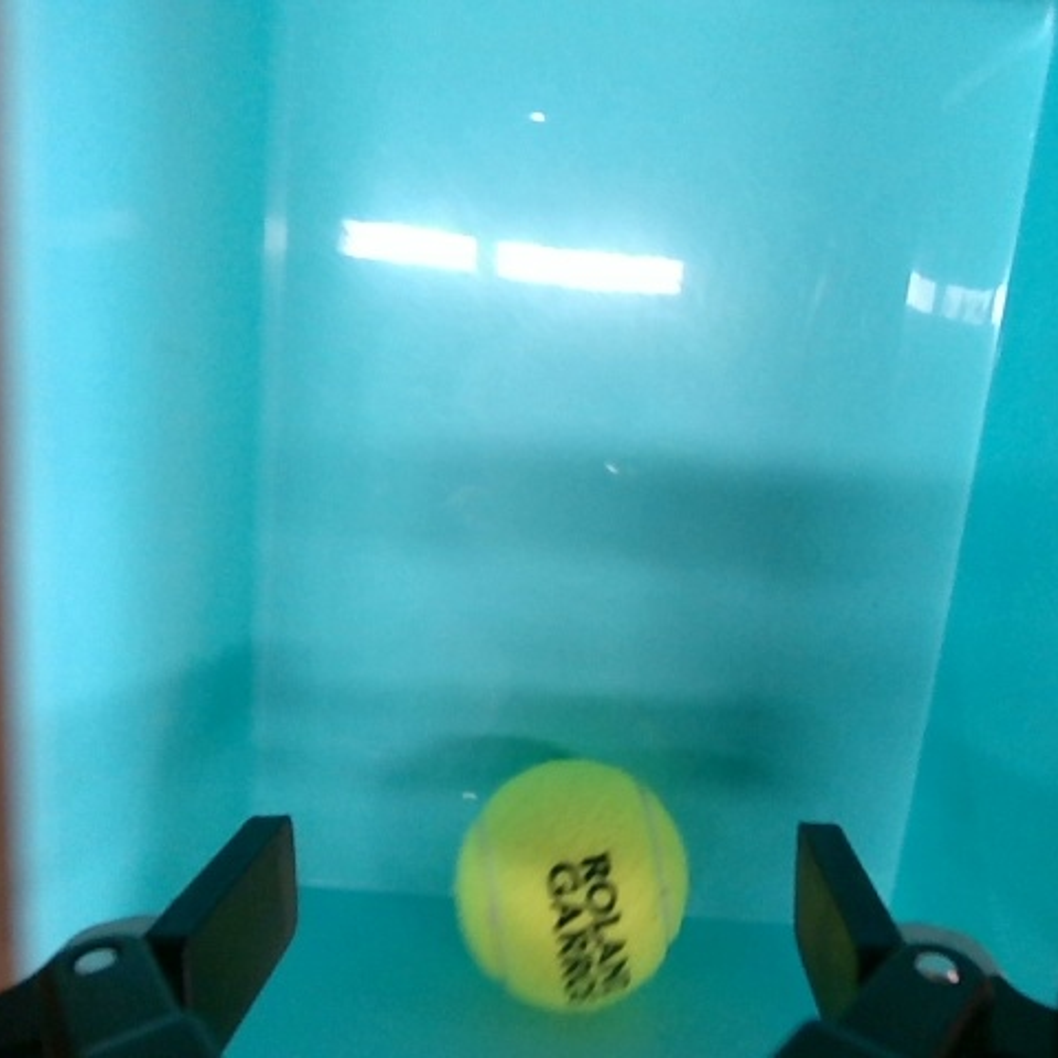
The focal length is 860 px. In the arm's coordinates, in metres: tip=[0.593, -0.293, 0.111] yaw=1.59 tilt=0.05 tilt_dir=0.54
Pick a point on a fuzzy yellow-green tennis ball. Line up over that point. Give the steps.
Fuzzy yellow-green tennis ball: at (571, 882)
Where the gripper would land: (563, 667)
Gap right in the picture ≈ 0.002 m
Gap up in the picture ≈ -0.044 m
Picture right, in the arm's axes = (cos(yaw), sin(yaw)) = (cos(1.59), sin(1.59)) = (-0.019, 1.000)
Picture up, in the arm's axes = (-sin(yaw), cos(yaw)) = (-1.000, -0.019)
Move = gap right · picture right + gap up · picture up = 0.002 · (-0.019, 1.000) + (-0.044) · (-1.000, -0.019) = (0.044, 0.003) m
Target = tip + move = (0.593, -0.293) + (0.044, 0.003) = (0.637, -0.290) m
Length of the move = √(0.044² + 0.003²) = 0.044 m
Lined up to begin with (within 0.02 m)? 0.044 ≥ 0.02, so no
